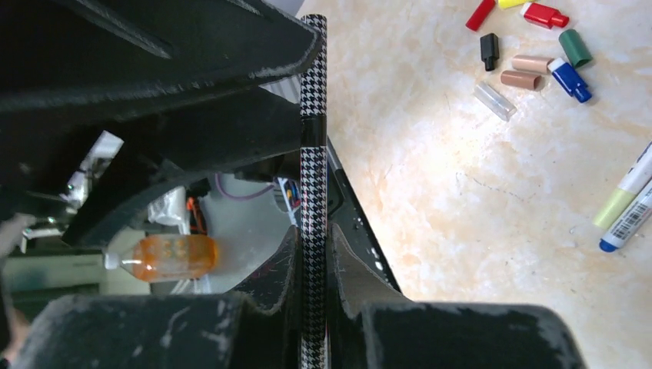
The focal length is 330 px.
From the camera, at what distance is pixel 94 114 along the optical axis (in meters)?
0.081

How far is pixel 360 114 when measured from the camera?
17.63 inches

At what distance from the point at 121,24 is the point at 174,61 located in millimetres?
16

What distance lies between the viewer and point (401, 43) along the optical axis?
403 millimetres

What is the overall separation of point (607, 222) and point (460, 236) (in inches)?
4.62

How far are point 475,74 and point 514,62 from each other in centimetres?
4.0

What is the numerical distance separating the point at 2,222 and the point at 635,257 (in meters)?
0.357

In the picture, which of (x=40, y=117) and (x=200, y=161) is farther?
(x=200, y=161)

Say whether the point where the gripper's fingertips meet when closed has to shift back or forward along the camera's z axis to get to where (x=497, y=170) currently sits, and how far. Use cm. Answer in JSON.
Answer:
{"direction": "forward", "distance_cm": 15.8}

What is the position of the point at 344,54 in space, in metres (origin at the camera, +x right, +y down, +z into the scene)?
(0.026, -0.192, 0.481)

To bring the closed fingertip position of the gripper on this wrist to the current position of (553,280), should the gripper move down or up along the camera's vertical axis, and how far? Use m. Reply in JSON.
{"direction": "down", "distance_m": 0.056}

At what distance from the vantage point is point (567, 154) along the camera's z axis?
10.50 inches

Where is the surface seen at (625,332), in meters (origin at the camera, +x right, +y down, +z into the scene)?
(0.211, 0.103, 0.232)

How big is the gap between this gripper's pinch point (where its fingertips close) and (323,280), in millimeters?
37

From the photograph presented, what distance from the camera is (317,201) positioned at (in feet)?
0.387

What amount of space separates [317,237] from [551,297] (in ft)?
0.815

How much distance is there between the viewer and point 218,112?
0.147 metres

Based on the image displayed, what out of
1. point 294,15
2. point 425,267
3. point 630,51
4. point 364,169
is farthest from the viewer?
point 294,15

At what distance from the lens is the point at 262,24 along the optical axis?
0.277 ft

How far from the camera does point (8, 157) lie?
11.1 cm

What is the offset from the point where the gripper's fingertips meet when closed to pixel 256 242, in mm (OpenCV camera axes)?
(-124, 82, 462)

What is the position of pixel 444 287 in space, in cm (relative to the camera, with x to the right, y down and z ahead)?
(12.0, 10.3, 33.6)

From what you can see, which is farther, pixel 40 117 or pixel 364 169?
pixel 364 169

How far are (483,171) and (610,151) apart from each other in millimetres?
96

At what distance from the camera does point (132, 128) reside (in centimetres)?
14.6

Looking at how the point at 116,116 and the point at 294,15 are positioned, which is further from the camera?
the point at 294,15

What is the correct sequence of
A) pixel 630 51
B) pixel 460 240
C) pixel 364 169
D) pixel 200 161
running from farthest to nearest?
1. pixel 364 169
2. pixel 460 240
3. pixel 630 51
4. pixel 200 161
